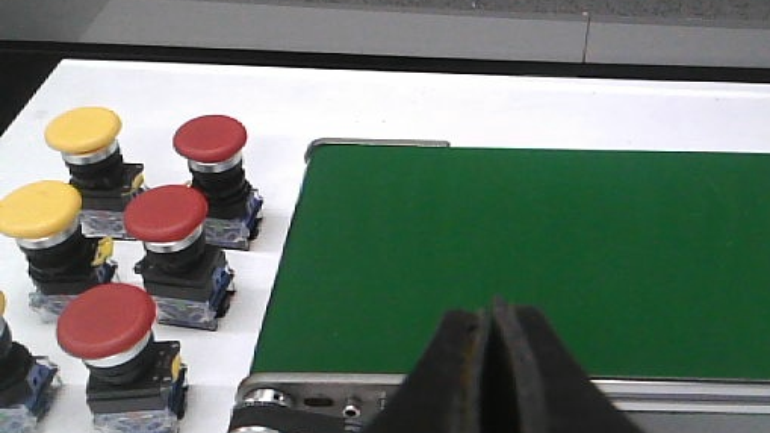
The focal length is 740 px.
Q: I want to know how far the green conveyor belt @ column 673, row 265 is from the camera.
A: 35.4 centimeters
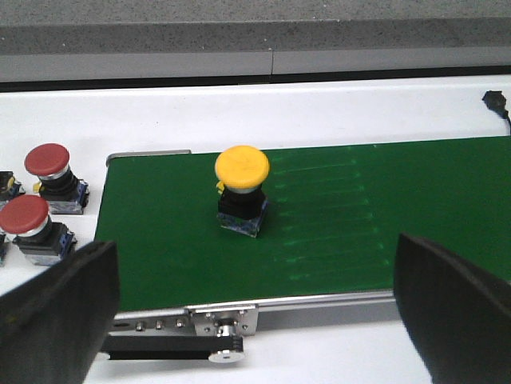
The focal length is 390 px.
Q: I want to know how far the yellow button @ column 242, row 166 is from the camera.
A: 27.5 centimeters
